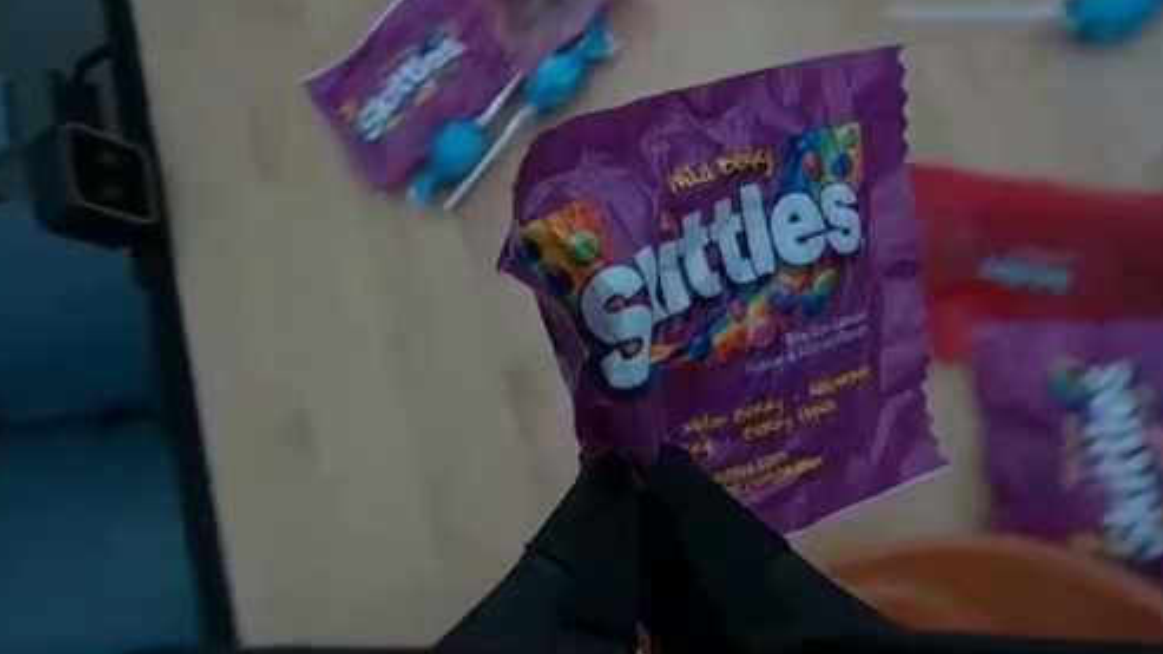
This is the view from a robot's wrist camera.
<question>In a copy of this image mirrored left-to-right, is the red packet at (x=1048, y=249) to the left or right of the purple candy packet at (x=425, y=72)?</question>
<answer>left</answer>
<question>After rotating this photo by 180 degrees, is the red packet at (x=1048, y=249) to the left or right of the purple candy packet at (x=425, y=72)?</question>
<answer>left</answer>
